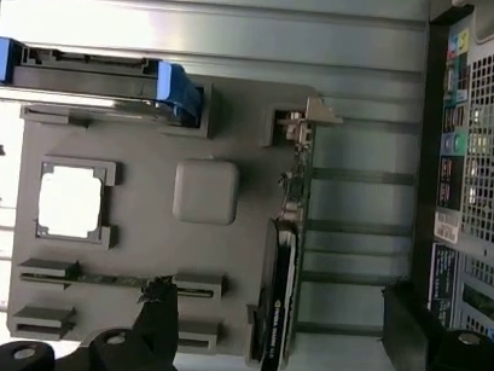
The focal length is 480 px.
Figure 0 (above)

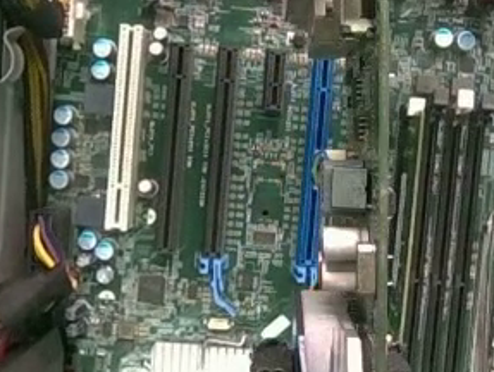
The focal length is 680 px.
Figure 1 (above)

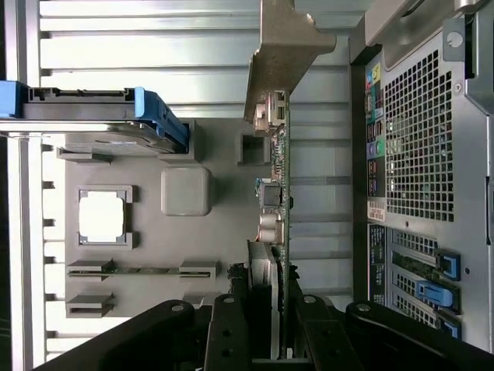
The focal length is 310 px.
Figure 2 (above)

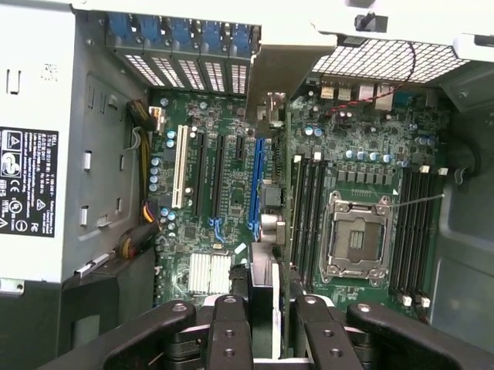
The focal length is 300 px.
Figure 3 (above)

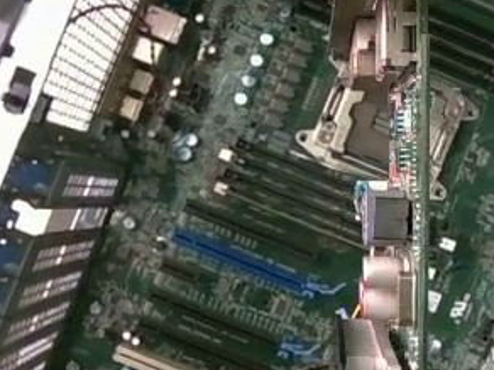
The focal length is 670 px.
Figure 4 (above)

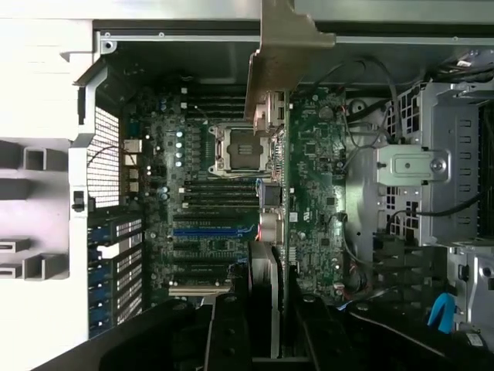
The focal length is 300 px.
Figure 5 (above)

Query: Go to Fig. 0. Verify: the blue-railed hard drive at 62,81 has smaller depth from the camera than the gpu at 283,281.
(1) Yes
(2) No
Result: 1
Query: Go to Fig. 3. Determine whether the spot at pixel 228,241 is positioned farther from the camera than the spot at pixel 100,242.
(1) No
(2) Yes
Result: 2
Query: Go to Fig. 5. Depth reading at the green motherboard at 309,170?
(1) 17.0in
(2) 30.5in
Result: 1
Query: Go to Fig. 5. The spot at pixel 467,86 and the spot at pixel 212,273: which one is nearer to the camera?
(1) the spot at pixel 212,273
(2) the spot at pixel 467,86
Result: 2
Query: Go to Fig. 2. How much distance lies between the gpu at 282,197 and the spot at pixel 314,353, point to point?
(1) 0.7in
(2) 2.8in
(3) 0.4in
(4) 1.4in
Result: 2
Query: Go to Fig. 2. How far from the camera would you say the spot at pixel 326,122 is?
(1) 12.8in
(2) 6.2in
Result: 1
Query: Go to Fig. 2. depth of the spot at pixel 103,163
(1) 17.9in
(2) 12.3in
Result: 2
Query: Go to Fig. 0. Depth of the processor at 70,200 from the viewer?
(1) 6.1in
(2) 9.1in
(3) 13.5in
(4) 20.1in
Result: 3
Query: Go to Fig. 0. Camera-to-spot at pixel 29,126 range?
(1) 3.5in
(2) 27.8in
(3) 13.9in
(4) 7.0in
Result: 3
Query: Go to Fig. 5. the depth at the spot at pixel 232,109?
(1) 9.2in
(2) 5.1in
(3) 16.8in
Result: 3
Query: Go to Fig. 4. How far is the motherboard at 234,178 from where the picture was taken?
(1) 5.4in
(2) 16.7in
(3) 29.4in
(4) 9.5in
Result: 2
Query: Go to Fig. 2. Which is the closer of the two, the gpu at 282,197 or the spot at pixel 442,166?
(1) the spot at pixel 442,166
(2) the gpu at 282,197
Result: 2
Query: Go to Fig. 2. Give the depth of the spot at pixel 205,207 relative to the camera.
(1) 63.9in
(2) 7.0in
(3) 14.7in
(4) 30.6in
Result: 2
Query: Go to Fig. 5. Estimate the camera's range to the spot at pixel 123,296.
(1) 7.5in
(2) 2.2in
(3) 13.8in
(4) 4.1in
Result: 3
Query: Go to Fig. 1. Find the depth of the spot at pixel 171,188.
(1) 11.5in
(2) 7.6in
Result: 1
